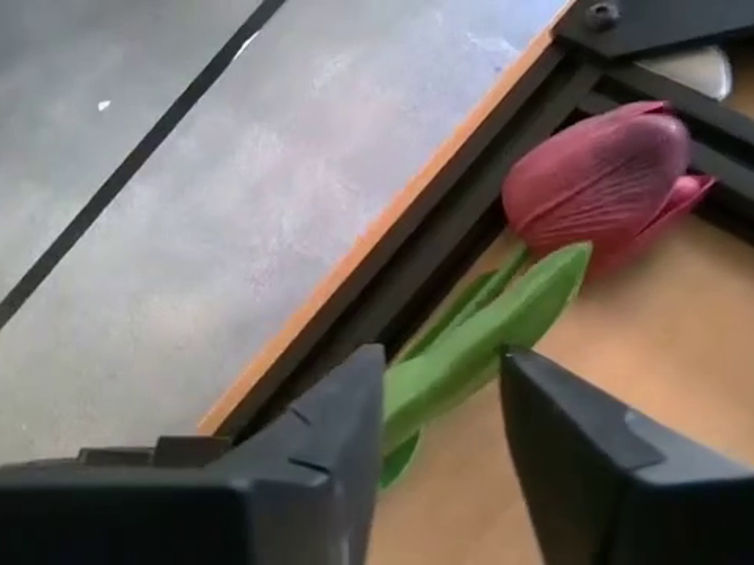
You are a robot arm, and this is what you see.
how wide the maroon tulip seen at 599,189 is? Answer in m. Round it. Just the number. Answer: 0.05
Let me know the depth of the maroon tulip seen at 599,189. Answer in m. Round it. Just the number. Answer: 0.14
